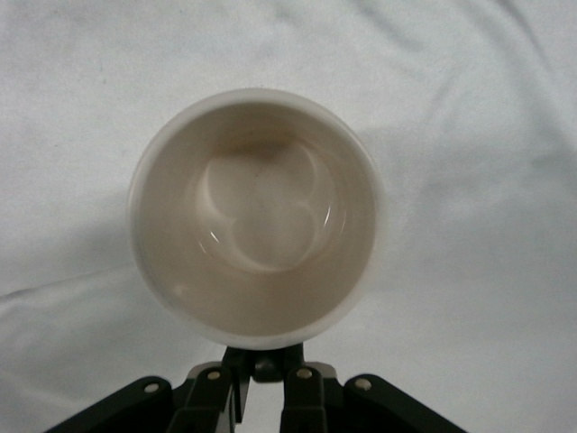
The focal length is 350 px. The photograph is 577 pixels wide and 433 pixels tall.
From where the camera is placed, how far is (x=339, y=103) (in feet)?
0.849

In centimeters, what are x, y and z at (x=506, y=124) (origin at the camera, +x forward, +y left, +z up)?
(26.5, -16.5, 7.1)

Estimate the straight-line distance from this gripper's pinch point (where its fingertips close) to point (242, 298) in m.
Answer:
0.025

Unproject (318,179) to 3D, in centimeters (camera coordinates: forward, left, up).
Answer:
(19.2, -1.5, 2.1)

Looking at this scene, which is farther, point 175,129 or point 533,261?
point 533,261

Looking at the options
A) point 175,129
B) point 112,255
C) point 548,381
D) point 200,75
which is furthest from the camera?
point 548,381

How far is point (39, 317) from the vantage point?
28.1 cm

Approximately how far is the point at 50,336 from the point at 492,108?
0.395 m

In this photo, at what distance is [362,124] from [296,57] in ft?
0.226

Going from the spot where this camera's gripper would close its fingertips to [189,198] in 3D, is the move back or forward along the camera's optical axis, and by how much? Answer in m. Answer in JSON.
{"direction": "forward", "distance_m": 0.022}

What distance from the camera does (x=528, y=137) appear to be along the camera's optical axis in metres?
0.267

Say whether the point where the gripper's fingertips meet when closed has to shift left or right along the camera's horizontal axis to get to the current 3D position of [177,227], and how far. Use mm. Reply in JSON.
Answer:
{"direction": "left", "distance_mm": 45}

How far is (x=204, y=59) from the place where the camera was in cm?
25.1

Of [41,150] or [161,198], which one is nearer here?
[161,198]

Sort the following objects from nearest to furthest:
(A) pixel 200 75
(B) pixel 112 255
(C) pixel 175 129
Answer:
(C) pixel 175 129 → (A) pixel 200 75 → (B) pixel 112 255

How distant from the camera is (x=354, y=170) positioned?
201 mm

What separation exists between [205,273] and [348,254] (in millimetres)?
72

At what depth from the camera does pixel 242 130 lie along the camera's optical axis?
17.3 centimetres

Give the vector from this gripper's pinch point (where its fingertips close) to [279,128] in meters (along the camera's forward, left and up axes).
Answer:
(0.017, -0.005, 0.106)

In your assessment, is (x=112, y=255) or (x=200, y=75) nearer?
(x=200, y=75)

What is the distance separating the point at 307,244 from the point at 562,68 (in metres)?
0.240

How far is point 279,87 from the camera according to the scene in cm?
25.5

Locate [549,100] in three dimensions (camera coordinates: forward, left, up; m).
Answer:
(0.262, -0.197, 0.089)

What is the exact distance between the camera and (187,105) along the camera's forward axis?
256 mm

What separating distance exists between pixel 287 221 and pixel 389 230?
0.112 meters

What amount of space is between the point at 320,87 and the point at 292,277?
14.7 cm

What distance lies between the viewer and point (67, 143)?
0.259m
